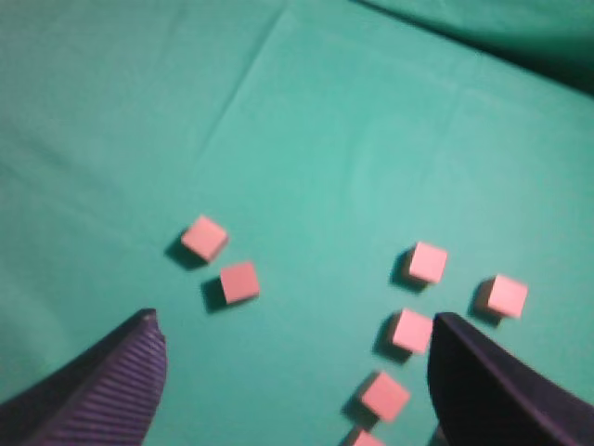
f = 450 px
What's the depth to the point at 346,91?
I'd say 0.482 m.
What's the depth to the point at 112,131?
I'd say 0.447 m.
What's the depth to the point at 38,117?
I'd say 0.448 m.
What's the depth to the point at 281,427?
I'd say 0.379 m.
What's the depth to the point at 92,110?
I'd say 0.453 m.
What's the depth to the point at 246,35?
I'd say 0.492 m.
